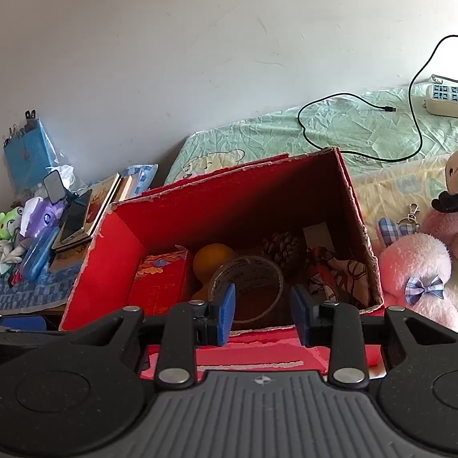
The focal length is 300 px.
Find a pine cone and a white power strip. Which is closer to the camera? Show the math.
Pine cone: pixel (283, 248), depth ≈ 33.1 cm
White power strip: pixel (443, 100), depth ≈ 49.2 cm
Comparison: 33.1 < 49.2
Closer: pine cone
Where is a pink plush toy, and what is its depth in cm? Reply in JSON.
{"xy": [415, 268], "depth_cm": 24.7}
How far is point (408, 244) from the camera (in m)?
0.262
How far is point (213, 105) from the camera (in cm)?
69.8
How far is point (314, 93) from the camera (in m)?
0.667
